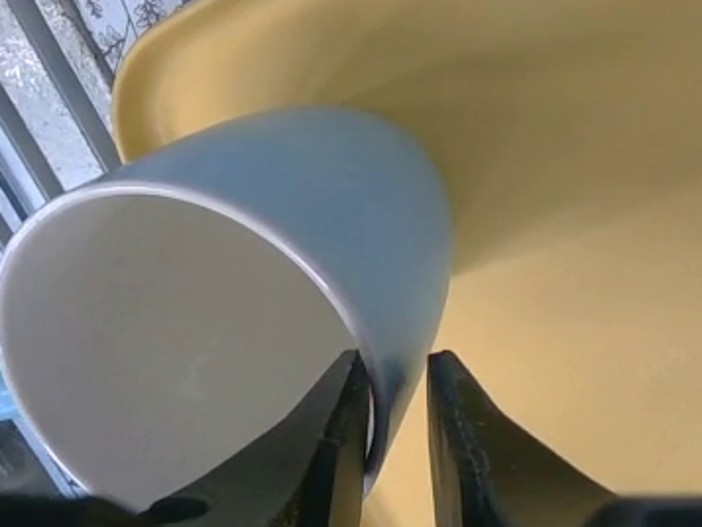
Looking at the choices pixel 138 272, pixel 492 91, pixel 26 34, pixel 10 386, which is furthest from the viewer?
pixel 26 34

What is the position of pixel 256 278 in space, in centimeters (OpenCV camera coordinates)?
(-2.5, 0.4, 20.8)

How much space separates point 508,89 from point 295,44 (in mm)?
62

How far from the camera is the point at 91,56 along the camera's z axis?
0.249 metres

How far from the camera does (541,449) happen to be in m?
0.092

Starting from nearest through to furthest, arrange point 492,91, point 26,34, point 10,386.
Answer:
1. point 10,386
2. point 492,91
3. point 26,34

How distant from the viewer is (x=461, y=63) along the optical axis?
0.207m

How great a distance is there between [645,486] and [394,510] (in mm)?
90

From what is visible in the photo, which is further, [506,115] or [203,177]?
[506,115]

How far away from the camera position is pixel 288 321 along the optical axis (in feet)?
0.686

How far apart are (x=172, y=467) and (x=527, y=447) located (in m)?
0.110

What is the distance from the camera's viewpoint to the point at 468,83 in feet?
0.684

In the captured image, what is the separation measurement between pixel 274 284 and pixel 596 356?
0.324ft

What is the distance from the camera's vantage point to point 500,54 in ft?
0.664

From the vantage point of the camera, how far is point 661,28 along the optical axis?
0.186 m

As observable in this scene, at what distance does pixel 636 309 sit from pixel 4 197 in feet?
0.721

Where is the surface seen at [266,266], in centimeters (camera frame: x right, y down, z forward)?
(-2.2, 0.1, 20.9)

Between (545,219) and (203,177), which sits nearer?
(203,177)

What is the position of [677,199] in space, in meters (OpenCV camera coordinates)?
(0.088, -0.017, 0.201)

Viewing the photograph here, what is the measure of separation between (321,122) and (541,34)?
6.3cm

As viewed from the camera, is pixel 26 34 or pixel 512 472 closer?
pixel 512 472

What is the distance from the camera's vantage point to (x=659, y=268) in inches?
8.28

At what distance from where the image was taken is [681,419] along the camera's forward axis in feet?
0.741
